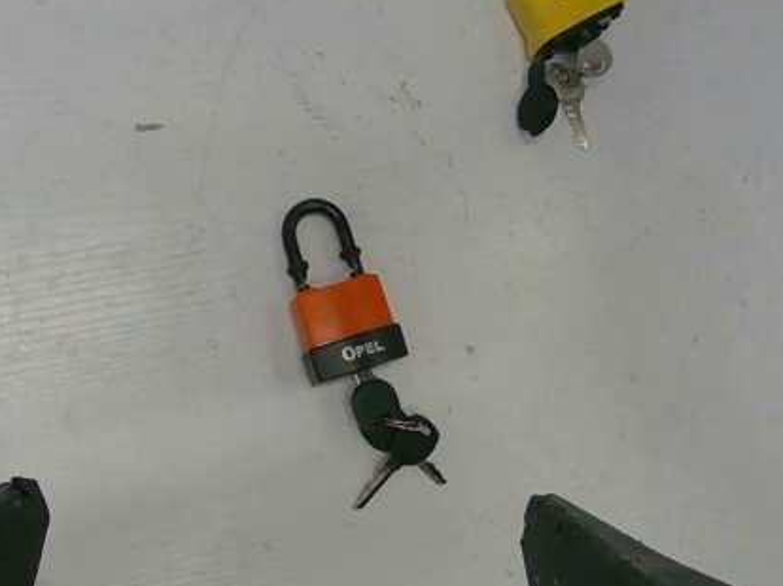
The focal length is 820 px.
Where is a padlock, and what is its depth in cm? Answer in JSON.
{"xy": [354, 341], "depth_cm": 36.9}
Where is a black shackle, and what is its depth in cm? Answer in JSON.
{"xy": [314, 205], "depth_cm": 38.3}
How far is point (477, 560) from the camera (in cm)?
41.0
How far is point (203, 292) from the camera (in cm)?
37.6
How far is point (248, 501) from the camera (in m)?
0.382
